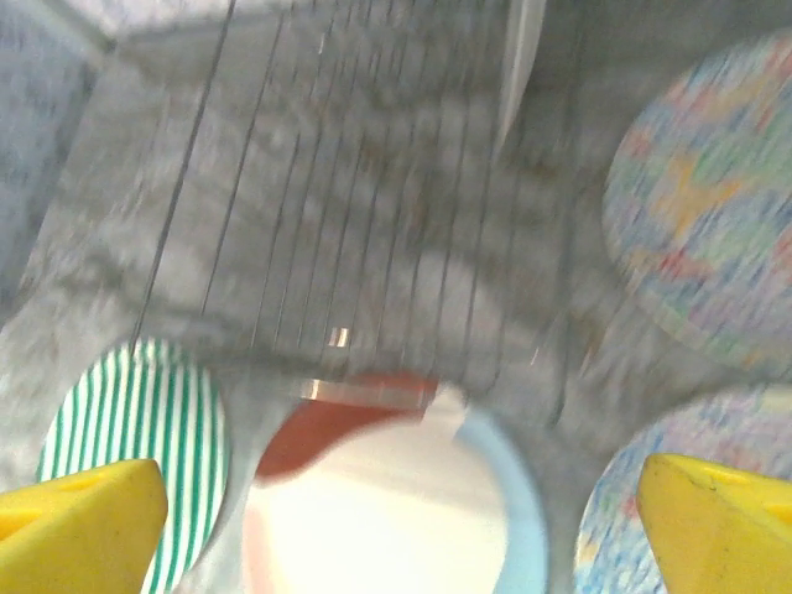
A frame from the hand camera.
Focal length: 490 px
What's the fingertip-to-target distance if the target is the mosaic plate at column 697, row 217? Tell me briefly.
My estimate: 357 millimetres.
